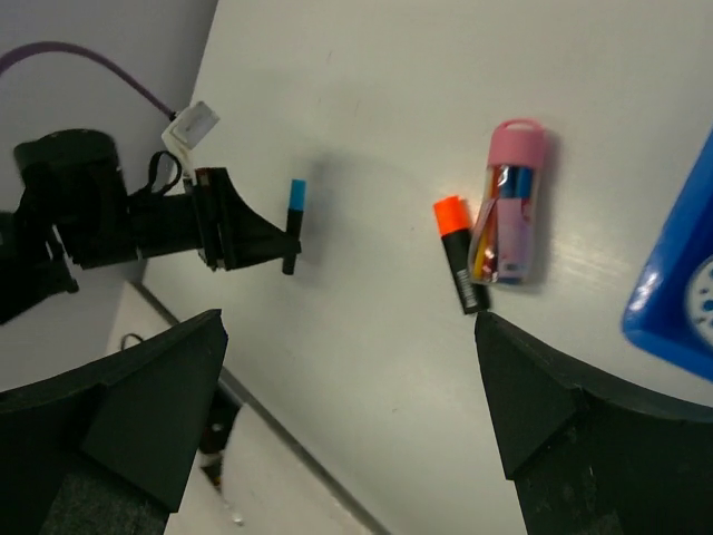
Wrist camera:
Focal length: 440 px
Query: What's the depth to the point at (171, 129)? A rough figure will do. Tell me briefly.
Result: I'd say 39 cm.
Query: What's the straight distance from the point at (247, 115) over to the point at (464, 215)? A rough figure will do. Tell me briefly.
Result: They're about 38 cm apart.
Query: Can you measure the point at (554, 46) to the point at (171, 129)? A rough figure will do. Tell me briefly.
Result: Best guess: 34 cm.
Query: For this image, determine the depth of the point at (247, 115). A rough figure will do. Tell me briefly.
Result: Close to 62 cm.
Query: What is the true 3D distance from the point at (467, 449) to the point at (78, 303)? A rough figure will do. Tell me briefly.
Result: Looks like 72 cm.
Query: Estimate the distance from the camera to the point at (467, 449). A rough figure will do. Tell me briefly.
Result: Approximately 38 cm.
